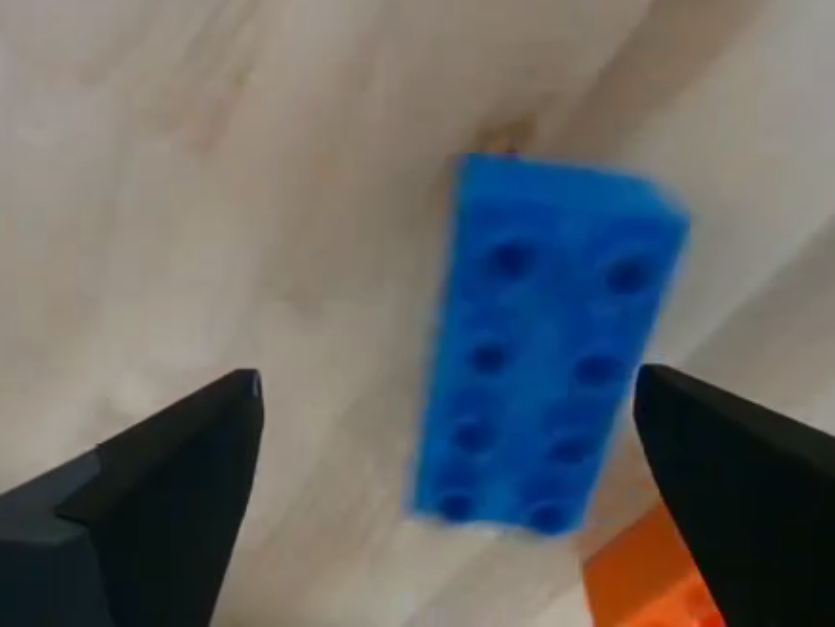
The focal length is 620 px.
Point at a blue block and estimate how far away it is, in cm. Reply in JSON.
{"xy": [549, 360], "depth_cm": 9.7}
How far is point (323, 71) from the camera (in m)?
0.10
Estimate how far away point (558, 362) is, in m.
0.10
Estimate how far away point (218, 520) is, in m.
0.09
